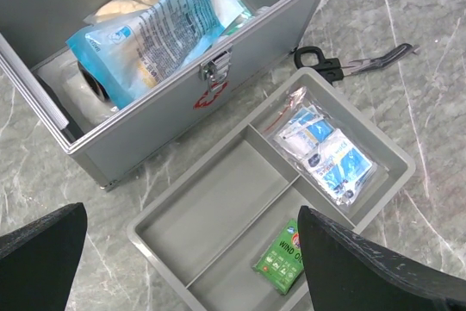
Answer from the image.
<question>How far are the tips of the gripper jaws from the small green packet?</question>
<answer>199 mm</answer>
